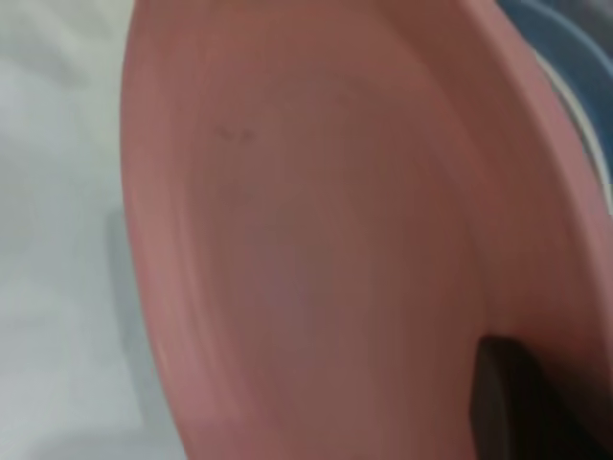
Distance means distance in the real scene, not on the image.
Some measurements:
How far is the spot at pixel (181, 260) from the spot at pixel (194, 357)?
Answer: It comes to 42 millimetres.
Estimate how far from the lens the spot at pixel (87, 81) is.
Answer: The spot at pixel (87, 81) sits about 376 millimetres away.
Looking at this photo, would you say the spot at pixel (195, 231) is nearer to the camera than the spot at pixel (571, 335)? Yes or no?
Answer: No
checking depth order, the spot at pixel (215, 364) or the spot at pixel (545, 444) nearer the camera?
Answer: The spot at pixel (545, 444) is the nearer one.
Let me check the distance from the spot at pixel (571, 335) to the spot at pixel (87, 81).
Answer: That's roughly 349 millimetres.
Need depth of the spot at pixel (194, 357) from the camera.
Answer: It's roughly 251 millimetres from the lens.
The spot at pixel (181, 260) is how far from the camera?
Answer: Approximately 251 millimetres.
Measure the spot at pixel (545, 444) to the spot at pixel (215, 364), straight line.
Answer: Around 180 millimetres.
